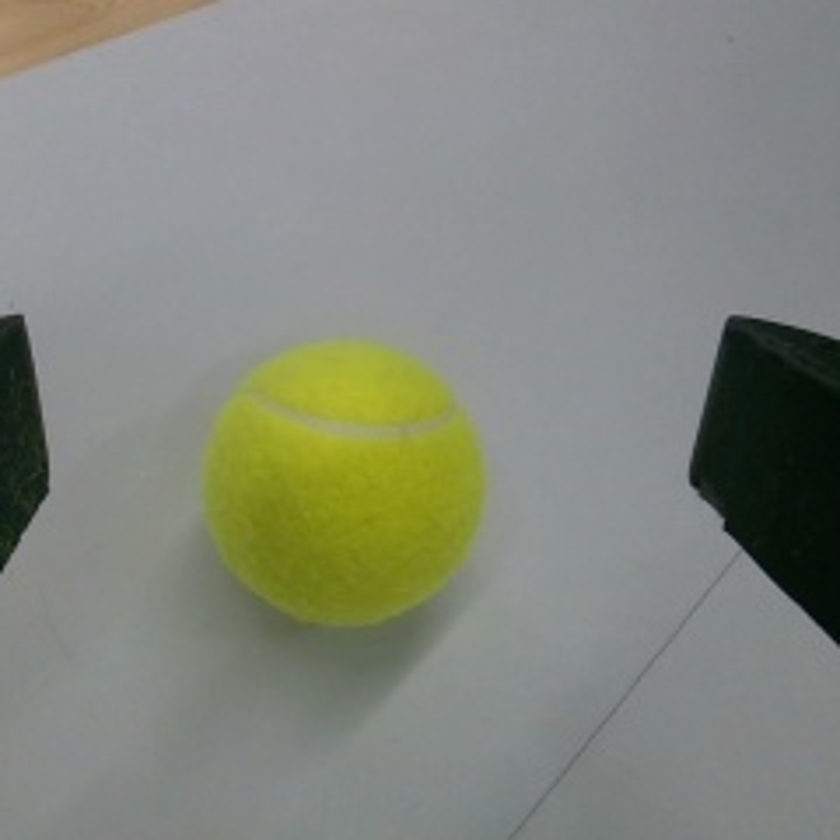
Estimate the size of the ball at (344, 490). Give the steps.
True size ≈ 6.2 cm
Edges: (344, 341), (344, 624)
Size in the image = 624 - 341 = 283 px
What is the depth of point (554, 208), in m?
0.294
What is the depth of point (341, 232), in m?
0.270
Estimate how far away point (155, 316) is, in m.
0.240
